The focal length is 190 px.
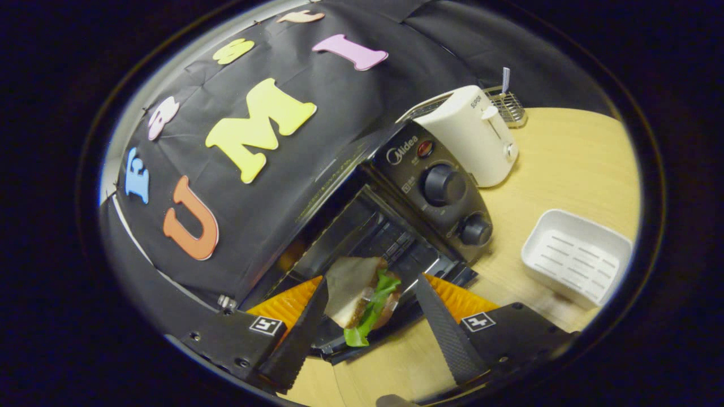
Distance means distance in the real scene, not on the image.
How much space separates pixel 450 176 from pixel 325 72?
0.61 metres

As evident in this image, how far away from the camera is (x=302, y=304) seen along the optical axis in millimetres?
93

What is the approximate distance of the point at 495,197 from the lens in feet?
0.78

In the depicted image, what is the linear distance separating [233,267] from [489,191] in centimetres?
78.2

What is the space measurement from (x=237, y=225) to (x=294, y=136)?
0.37 m

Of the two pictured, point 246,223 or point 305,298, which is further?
point 246,223

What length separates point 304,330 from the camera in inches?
2.89

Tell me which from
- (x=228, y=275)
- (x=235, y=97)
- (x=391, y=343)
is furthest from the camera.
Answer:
(x=228, y=275)

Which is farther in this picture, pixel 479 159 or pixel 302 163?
pixel 302 163

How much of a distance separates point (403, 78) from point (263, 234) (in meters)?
0.78

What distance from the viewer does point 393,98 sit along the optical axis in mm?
491

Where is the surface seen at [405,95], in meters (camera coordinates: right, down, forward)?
(0.140, -0.435, 0.497)

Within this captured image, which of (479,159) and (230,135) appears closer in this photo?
(479,159)

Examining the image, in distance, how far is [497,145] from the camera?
7.81 inches

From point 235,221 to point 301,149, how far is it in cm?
33.8

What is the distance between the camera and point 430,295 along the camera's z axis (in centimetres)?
10.3

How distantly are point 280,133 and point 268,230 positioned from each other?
1.144 feet

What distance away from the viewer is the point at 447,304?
0.09 m

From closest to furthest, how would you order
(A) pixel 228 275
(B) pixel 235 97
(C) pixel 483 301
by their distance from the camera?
(C) pixel 483 301 → (B) pixel 235 97 → (A) pixel 228 275

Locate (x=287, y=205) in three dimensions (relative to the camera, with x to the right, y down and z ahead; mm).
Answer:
(-232, -8, 514)

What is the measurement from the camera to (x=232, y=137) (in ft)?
1.44

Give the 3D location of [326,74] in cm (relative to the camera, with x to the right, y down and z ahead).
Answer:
(-12.7, -49.9, 43.2)

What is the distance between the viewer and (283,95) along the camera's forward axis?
435mm
